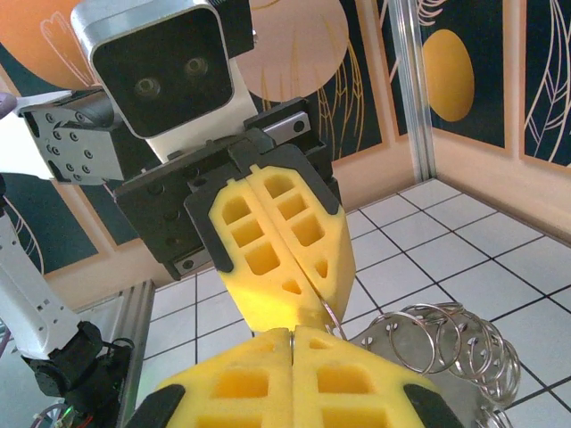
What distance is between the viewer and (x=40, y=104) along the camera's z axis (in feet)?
0.81

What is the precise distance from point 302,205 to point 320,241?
1.9cm

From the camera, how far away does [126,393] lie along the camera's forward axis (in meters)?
0.55

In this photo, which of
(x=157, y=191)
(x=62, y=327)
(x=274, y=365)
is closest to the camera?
(x=274, y=365)

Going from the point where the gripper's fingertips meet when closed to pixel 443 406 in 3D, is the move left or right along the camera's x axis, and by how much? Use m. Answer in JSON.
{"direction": "right", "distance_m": 0.024}

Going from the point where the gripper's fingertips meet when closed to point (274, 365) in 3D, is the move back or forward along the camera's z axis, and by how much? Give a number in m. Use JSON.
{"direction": "back", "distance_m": 0.022}

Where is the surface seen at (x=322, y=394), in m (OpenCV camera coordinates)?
(0.007, 0.031, 0.061)

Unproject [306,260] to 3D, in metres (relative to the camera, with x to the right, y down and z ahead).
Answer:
(0.007, 0.015, 0.119)

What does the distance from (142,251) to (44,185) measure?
0.24 meters

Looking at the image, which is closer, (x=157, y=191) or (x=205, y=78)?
(x=205, y=78)

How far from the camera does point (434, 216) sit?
70.7 cm

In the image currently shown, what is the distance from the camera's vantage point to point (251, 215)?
5.14 inches

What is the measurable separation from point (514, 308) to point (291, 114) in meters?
0.46

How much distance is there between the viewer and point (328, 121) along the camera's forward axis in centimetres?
79.0

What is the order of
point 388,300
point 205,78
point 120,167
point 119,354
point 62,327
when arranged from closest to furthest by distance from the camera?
point 205,78
point 120,167
point 62,327
point 388,300
point 119,354

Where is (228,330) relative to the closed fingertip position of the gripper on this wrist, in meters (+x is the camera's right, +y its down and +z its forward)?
(-0.099, 0.160, 0.514)

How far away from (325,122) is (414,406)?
0.77m

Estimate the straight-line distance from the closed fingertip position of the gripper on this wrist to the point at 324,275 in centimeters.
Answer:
3.1

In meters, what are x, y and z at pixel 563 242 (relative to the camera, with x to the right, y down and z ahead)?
(0.438, 0.040, 0.550)

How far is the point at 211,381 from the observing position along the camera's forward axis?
0.218 ft

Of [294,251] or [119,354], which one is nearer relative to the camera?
[294,251]

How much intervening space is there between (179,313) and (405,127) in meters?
0.65

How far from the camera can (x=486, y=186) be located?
2.308ft

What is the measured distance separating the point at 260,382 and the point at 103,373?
0.58 meters

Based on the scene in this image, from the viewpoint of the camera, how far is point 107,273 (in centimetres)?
81.2

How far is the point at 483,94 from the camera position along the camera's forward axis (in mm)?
618

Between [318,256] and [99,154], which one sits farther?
[99,154]
